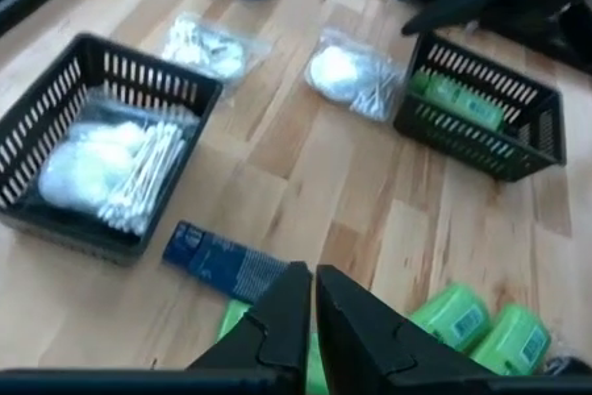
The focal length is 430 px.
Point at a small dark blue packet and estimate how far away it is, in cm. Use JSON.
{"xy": [238, 270], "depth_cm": 28.1}
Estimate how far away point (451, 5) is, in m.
0.194
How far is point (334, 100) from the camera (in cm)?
42.1
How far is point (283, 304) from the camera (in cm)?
8.0
